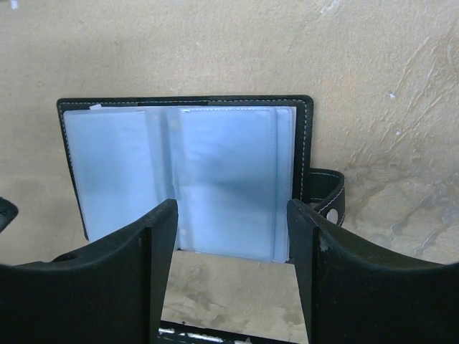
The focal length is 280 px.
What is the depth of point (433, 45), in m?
0.132
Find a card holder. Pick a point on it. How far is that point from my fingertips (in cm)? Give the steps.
Where the fingertips would meet: pixel (232, 205), depth ≈ 15.0 cm
Card holder: pixel (230, 157), depth ≈ 16.1 cm
Forward = object depth - fingertip depth = 16.1 - 15.0 = 1.1 cm
Right of the fingertips ≈ -0.1 cm
Down from the fingertips ≈ -2.6 cm
Total distance = √(forward² + right² + down²) = √(1.1² + (-0.1)² + (-2.6)²) = 2.8 cm
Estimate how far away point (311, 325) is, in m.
0.104
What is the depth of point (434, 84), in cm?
13.7
